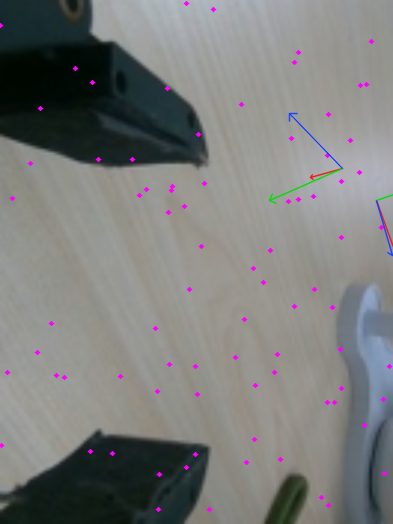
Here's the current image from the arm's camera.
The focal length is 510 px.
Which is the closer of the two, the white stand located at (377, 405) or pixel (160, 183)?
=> Pixel (160, 183).
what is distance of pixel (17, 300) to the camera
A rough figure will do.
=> 6 inches.
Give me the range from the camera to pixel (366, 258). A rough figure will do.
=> 16 inches.
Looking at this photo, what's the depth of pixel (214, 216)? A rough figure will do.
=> 9 inches.
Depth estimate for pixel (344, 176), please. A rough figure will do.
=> 14 inches.
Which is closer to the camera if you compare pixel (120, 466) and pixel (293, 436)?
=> Pixel (120, 466).
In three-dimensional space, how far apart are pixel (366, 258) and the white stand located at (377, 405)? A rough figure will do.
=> 5 inches.
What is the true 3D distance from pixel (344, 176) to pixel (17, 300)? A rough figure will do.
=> 11 inches.
